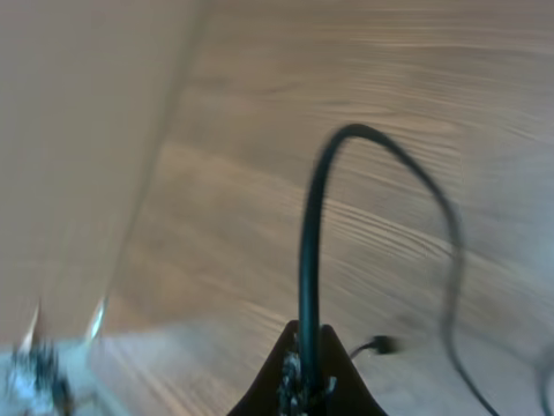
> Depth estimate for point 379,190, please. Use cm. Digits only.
43.0
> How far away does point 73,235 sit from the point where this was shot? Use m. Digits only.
0.634
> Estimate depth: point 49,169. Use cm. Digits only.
58.6
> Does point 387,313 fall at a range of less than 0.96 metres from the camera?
Yes
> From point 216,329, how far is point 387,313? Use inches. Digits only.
9.8
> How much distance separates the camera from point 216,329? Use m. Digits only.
0.532
